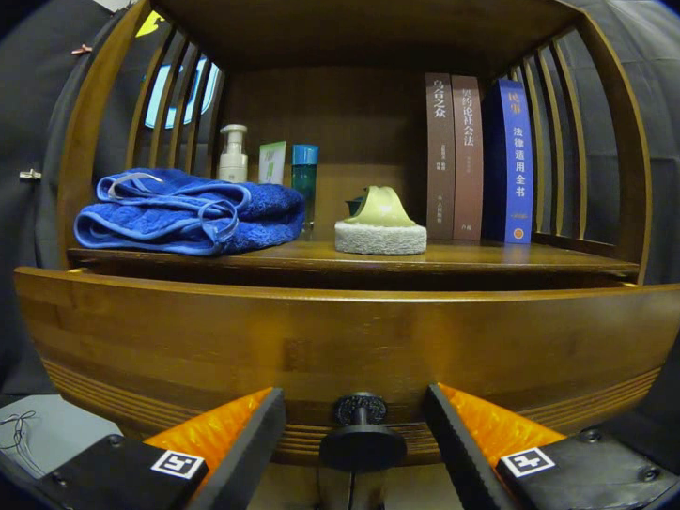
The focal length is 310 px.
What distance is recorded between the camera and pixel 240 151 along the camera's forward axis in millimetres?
425

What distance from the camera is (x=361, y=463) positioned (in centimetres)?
10.4

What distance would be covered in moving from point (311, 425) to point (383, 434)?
0.176 feet

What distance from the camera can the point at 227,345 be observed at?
13.7cm

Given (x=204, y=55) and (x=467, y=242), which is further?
(x=204, y=55)

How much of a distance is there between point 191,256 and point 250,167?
375 mm

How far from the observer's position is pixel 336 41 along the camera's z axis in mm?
392

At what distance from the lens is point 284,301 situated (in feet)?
0.44

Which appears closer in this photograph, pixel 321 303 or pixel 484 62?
pixel 321 303

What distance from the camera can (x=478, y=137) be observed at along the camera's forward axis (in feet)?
1.14

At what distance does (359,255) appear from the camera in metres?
0.21

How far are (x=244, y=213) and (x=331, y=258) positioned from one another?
79 millimetres

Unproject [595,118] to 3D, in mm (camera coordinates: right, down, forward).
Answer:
(734, -474, 573)

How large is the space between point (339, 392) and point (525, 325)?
0.333 feet

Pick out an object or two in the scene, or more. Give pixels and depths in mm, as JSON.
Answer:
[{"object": "countertop", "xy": [350, 257], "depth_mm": 203}, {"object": "pump bottle", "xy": [234, 155], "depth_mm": 416}, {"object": "white sponge", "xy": [379, 235], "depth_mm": 213}, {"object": "folded blue towel", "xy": [186, 213], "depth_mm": 198}, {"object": "blue-capped bottle", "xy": [304, 173], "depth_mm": 421}]

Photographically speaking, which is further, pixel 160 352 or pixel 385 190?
pixel 385 190

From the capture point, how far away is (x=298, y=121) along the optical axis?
506 mm

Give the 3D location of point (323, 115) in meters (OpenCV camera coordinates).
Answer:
(-0.033, -0.290, 0.504)
